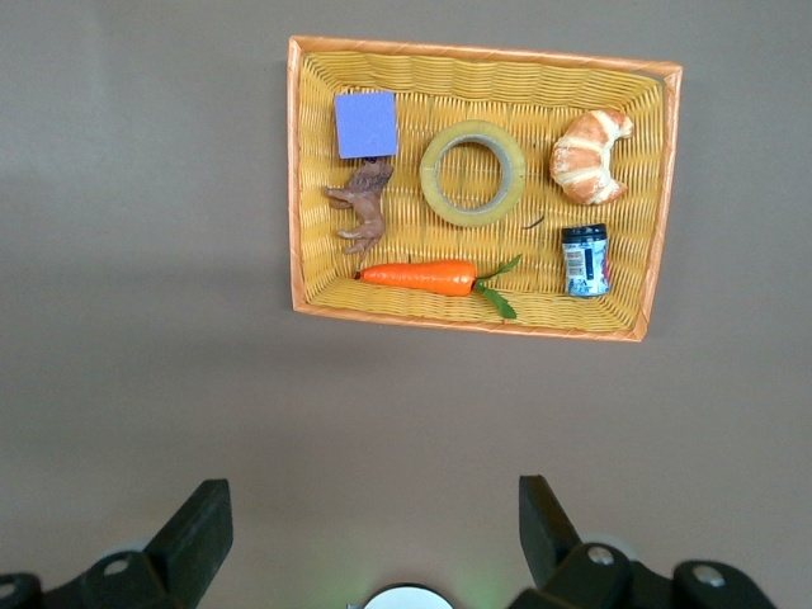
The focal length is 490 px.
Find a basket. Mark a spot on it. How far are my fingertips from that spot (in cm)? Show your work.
Where the fingertips would meet: at (376, 485), depth ≈ 16.4 cm
Basket: at (528, 91), depth ≈ 52.2 cm
Ahead = object depth - fingertip depth = 52.2 - 16.4 = 35.8 cm
Right of the fingertips ≈ 13.8 cm
Down from the fingertips ≈ -28.9 cm
Total distance = sqrt(ahead^2 + right^2 + down^2) = sqrt(35.8^2 + 13.8^2 + (-28.9)^2) = 48.0 cm
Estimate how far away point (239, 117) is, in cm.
56.0
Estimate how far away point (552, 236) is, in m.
0.58
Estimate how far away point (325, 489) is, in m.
0.65
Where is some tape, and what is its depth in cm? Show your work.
Pixel: (480, 132)
Opposite edges: (420, 173), (525, 173)
Size in pixels = 525 - 420 = 105 px
Physical size ≈ 11.3 cm
Depth = focal length * physical size / size in pixels = 490 * 11.3 / 105 = 52.7 cm
